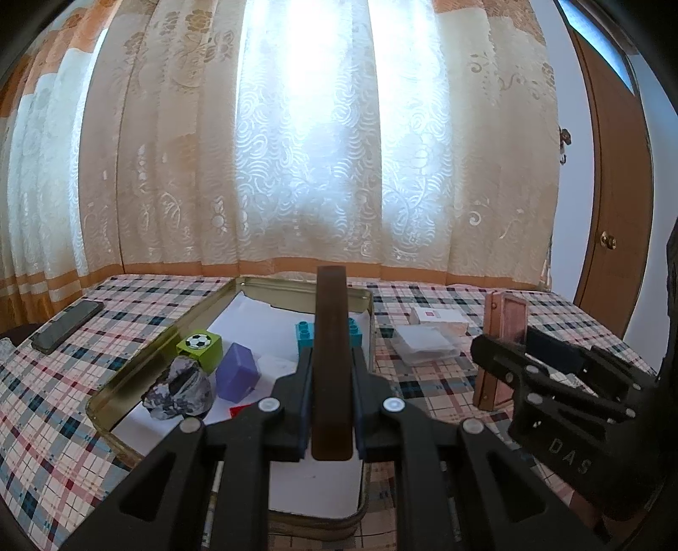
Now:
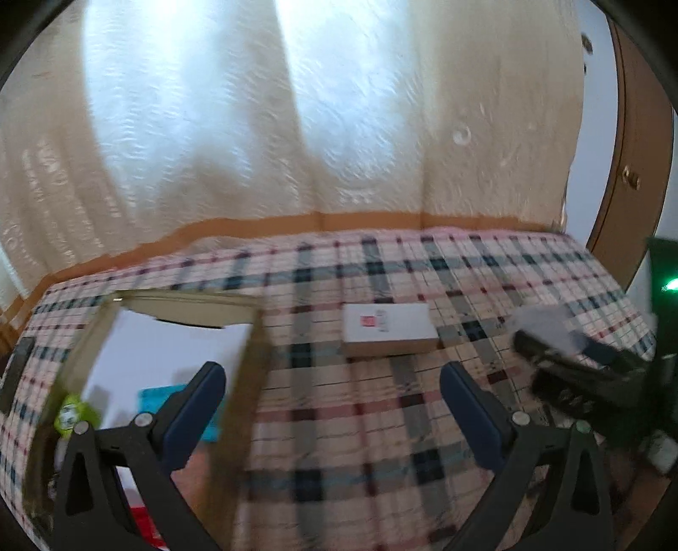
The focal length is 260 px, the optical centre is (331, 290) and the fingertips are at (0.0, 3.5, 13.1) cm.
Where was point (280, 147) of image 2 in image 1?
[369, 215]
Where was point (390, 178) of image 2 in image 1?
[430, 246]
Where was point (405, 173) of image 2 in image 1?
[439, 243]
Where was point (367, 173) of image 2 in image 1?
[416, 241]
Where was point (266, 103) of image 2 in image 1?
[366, 183]
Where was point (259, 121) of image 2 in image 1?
[359, 195]
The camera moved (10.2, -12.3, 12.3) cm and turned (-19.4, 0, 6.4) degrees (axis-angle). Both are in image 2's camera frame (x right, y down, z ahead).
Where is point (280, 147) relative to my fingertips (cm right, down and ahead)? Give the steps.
Same point in image 1: (369, 215)
Lens distortion: too large to triangulate
Depth ≈ 26.4 cm
Right of the camera ≈ -6.0 cm
Down from the camera ≈ -16.6 cm
From the fingertips = (right, down, depth) - fingertips = (-6.0, -16.6, 26.4) - (0.0, 3.5, 13.1) = (-6.0, -20.1, 13.3) cm
Between the fingers? no
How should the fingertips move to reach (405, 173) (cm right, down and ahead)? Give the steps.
Same point in image 1: (439, 243)
Lens distortion: too large to triangulate
Depth ≈ 30.0 cm
Right of the camera ≈ 9.5 cm
Down from the camera ≈ -15.1 cm
From the fingertips = (right, down, depth) - fingertips = (9.5, -15.1, 30.0) - (0.0, 3.5, 13.1) = (9.5, -18.6, 16.9) cm
Between the fingers? no
